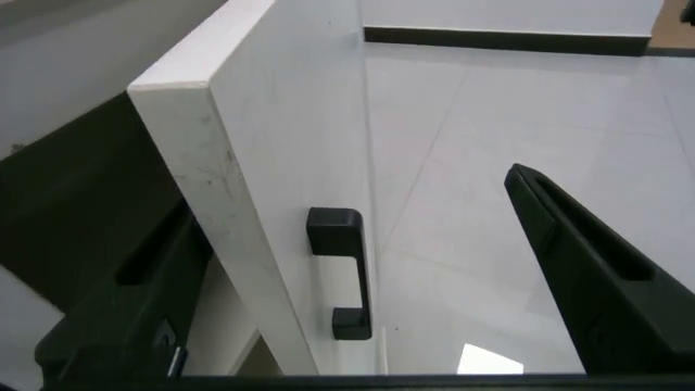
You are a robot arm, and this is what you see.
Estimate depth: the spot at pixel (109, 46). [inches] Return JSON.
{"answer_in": 8.0}

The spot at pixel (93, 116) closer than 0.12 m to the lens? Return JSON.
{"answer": false}

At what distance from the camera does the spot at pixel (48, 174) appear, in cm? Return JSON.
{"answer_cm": 19.0}

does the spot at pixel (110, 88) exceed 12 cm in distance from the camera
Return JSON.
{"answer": true}

